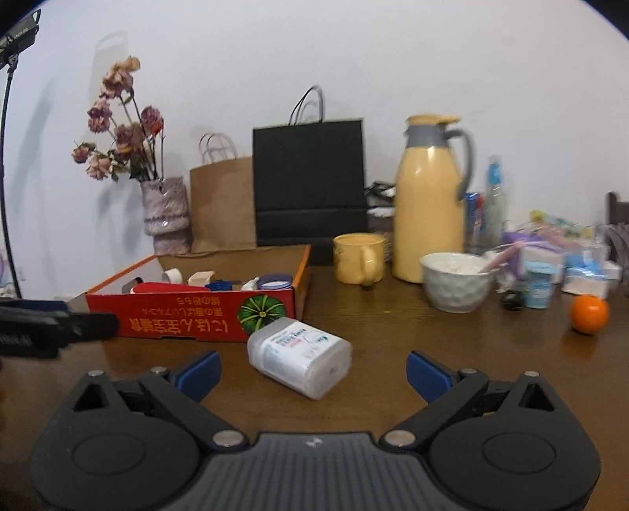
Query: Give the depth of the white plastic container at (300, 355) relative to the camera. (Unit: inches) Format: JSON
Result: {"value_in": 9.8}
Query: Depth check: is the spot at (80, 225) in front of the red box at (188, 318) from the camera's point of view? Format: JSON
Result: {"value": false}
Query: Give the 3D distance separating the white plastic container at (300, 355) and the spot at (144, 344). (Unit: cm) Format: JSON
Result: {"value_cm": 24.4}
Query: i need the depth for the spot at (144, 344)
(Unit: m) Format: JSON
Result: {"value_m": 0.346}
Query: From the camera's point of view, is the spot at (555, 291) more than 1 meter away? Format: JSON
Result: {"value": false}
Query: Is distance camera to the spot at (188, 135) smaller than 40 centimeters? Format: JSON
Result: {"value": false}
